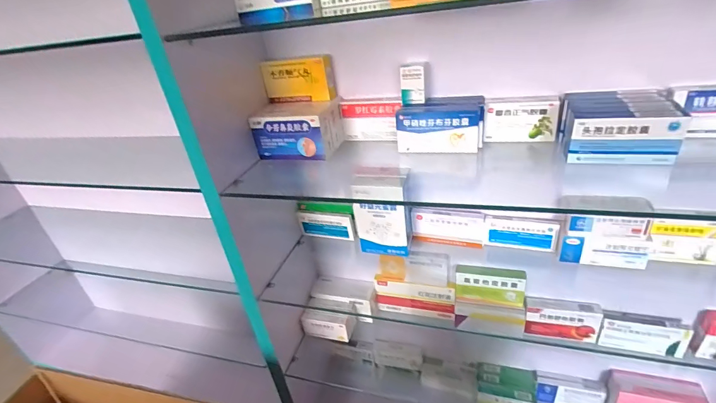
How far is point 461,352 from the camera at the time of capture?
91.7cm

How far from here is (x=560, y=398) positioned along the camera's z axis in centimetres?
90.2

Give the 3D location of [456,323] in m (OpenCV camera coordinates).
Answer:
(0.227, 0.281, 0.852)

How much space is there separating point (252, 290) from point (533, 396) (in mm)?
695

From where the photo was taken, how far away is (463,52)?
0.707 m

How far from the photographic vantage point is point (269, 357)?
2.595ft

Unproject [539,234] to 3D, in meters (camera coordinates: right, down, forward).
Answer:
(0.346, 0.063, 0.704)

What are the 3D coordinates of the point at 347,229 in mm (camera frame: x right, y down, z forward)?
(-23, 62, 809)

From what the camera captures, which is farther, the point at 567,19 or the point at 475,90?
the point at 475,90

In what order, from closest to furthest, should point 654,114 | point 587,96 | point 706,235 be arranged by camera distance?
point 654,114 → point 587,96 → point 706,235

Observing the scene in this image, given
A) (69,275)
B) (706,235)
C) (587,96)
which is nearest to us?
(587,96)

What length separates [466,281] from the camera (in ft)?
2.628

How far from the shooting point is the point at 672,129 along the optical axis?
1.505 ft

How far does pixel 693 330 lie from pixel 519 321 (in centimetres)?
30.5

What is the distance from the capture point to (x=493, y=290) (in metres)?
0.793

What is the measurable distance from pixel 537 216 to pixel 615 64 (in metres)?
0.288

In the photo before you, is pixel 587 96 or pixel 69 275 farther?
pixel 69 275

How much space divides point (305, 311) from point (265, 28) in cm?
61.5

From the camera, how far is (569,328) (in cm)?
78.7

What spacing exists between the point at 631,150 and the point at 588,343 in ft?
1.642

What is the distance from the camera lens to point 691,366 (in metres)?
0.753

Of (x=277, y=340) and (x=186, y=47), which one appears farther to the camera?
(x=277, y=340)

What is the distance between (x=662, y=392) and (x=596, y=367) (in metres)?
0.127
